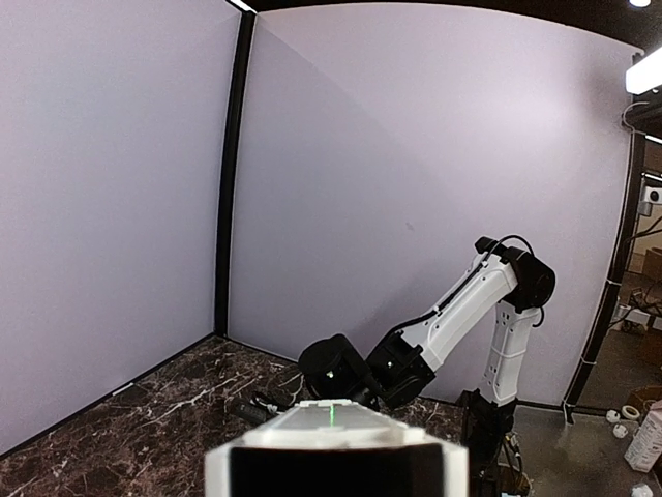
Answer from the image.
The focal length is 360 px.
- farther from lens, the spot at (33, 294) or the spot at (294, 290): The spot at (294, 290).
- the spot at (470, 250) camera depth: 76.4 centimetres.
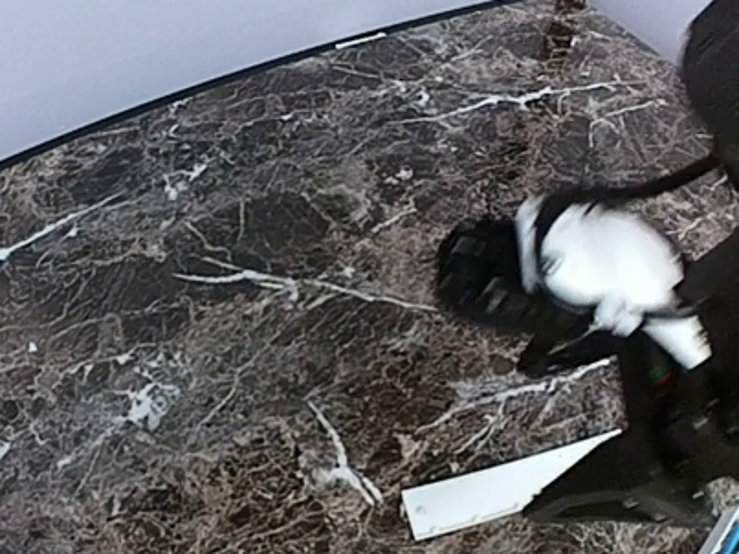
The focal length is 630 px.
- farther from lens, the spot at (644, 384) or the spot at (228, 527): The spot at (228, 527).
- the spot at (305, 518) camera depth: 31.5 centimetres.
